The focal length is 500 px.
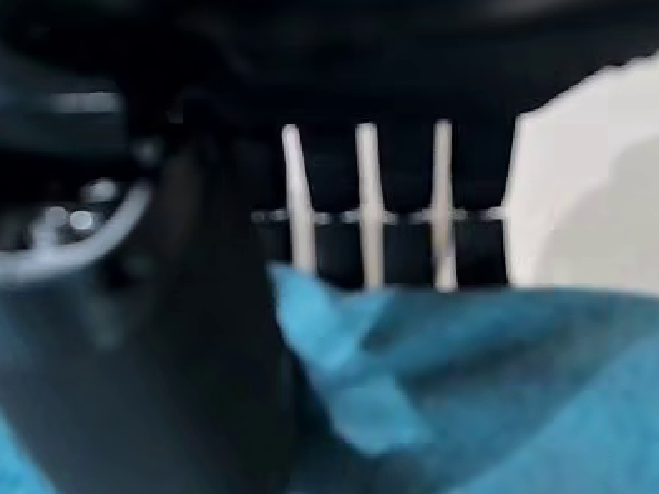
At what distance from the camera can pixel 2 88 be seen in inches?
2.65

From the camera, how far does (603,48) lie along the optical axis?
6.5 cm

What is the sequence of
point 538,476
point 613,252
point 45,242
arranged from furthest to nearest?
1. point 613,252
2. point 538,476
3. point 45,242

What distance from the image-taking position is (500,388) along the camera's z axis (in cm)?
12.1

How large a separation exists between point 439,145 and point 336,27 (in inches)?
2.05

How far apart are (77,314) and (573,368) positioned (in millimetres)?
108

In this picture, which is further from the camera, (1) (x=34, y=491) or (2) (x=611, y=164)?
(2) (x=611, y=164)

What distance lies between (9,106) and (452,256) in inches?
3.78

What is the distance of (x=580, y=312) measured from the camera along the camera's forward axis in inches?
4.94

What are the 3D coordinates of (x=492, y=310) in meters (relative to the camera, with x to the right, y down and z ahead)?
(0.041, 0.016, 0.123)

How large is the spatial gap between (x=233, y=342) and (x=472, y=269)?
67 millimetres

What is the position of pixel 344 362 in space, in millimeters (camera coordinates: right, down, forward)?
(4, 28, 126)

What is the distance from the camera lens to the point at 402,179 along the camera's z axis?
11.2 centimetres

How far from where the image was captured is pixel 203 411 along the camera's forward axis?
0.295 ft

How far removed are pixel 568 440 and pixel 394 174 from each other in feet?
0.247

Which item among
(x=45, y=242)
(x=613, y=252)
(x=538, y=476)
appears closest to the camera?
(x=45, y=242)

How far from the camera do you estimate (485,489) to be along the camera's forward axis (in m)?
0.115

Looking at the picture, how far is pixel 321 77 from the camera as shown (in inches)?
2.70

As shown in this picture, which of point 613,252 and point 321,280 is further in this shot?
point 613,252

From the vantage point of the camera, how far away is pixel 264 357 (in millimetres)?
99

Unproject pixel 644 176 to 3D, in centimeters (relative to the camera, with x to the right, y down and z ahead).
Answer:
(15.9, -3.5, 23.4)

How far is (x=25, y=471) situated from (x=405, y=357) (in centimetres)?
9.9

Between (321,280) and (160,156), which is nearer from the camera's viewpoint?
(160,156)
